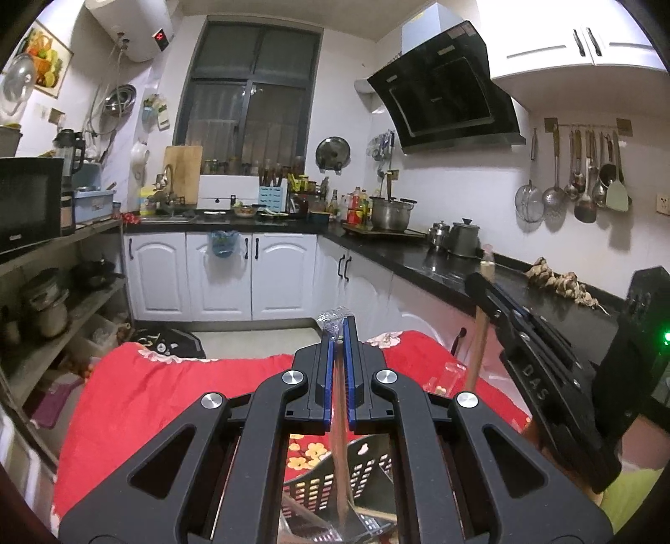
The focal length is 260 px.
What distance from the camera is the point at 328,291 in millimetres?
1479

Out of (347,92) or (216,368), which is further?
(347,92)

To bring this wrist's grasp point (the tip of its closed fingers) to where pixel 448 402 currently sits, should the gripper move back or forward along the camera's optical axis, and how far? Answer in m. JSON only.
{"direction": "back", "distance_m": 0.059}

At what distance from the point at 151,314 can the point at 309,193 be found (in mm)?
1487

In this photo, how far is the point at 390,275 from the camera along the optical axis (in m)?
0.91

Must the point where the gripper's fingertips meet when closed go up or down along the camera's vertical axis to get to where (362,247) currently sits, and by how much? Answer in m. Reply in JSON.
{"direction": "up", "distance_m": 0.113}

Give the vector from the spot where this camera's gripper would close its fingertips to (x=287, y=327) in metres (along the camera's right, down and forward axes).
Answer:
(-0.330, 0.384, 1.608)

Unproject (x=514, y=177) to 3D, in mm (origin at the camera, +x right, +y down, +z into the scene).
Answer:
(804, -399, 904)

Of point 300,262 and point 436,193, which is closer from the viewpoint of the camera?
point 436,193

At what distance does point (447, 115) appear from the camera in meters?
1.07

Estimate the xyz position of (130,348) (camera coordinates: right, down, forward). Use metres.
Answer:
(-0.445, 0.179, 0.409)

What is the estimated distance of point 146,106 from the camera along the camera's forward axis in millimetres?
1236

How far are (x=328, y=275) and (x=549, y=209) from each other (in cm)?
118.4

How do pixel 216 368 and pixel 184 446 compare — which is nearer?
pixel 184 446

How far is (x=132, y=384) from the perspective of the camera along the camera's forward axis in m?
0.33

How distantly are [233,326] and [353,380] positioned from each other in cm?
170.7

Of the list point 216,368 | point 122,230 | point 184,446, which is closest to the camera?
point 184,446

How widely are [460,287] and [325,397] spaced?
0.64 metres

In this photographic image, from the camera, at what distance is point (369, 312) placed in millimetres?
1062

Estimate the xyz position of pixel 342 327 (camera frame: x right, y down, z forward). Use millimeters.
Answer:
(3, 28, 114)

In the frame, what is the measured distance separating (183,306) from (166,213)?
0.73 metres

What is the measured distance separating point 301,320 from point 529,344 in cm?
173.0

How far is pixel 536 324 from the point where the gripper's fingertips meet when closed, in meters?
0.15

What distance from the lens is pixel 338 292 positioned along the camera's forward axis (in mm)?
1353

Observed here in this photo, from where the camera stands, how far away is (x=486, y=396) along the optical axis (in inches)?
16.25

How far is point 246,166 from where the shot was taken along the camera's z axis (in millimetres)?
1914

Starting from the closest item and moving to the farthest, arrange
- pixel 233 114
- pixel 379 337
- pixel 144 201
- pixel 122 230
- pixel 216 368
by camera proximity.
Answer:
1. pixel 216 368
2. pixel 379 337
3. pixel 122 230
4. pixel 144 201
5. pixel 233 114
